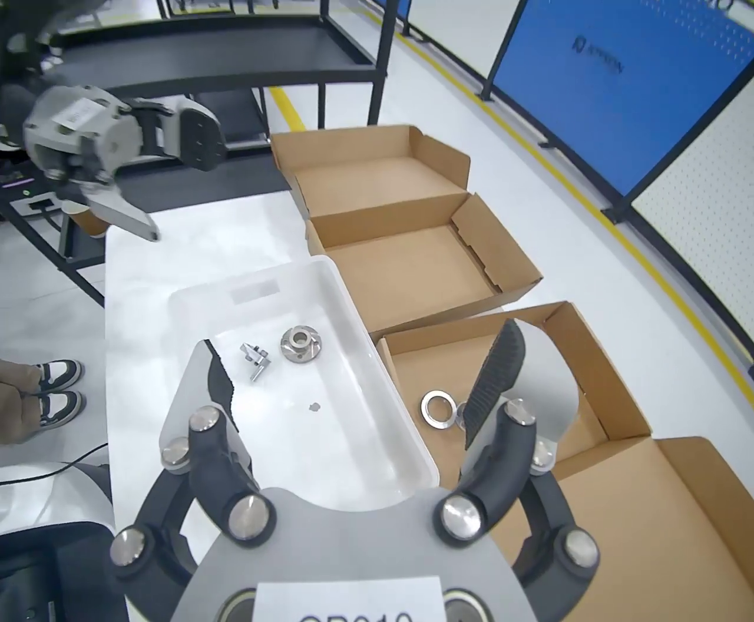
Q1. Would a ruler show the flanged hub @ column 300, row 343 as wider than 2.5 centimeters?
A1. yep

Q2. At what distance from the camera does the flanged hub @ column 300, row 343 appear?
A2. 38.8 centimeters

